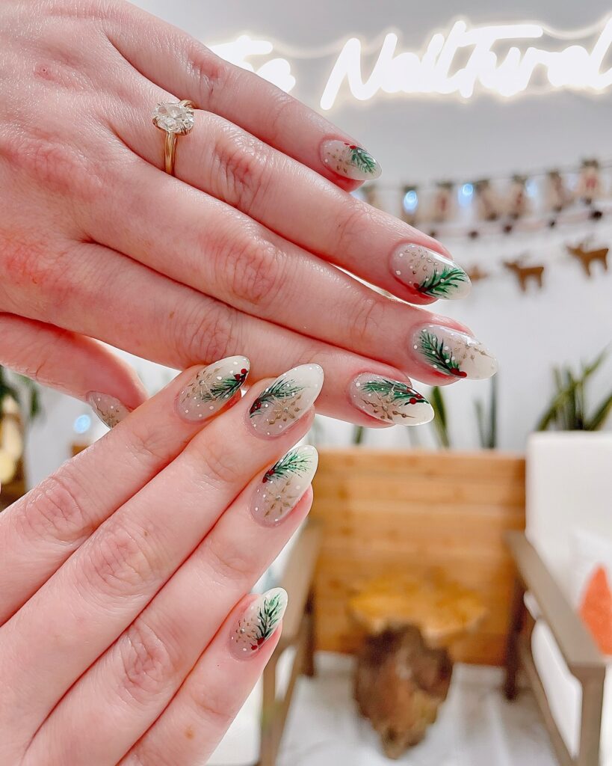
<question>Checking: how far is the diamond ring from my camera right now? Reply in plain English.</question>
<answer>In camera coordinates, the diamond ring has a depth of 16.7 cm.</answer>
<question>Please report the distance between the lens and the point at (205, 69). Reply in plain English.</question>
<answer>Seen from the camera, the point at (205, 69) lies at a depth of 17.5 cm.</answer>
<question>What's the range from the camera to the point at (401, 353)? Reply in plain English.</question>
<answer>In this image, the depth of the point at (401, 353) is roughly 17.1 cm.</answer>
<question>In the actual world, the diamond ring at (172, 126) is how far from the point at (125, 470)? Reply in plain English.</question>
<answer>Measured in 3D, the distance from the diamond ring at (172, 126) to the point at (125, 470) is 7.2 cm.</answer>
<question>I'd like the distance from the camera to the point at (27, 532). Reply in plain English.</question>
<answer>The range from the camera to the point at (27, 532) is 16.8 cm.</answer>
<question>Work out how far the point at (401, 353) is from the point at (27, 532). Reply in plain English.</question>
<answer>Going straight from the point at (401, 353) to the point at (27, 532) covers 8.7 cm.</answer>
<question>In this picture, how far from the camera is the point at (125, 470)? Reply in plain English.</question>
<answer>The point at (125, 470) lies at roughly 16.9 cm from the camera.</answer>
